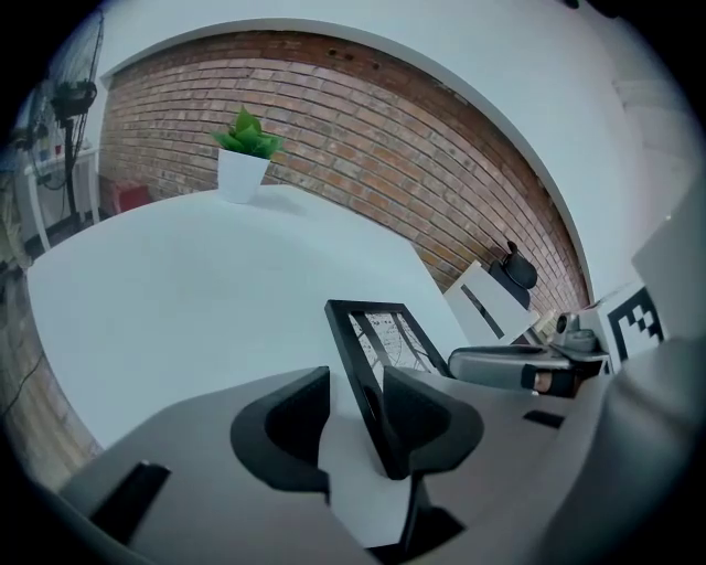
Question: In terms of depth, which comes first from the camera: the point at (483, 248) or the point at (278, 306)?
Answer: The point at (278, 306).

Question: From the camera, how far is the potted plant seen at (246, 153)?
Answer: 22.7cm.

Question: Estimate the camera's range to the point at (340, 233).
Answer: 38.9cm.

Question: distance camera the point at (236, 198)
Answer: 26.6cm.

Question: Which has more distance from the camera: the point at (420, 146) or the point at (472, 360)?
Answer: The point at (420, 146).

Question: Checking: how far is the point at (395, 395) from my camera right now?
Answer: 8.5cm.

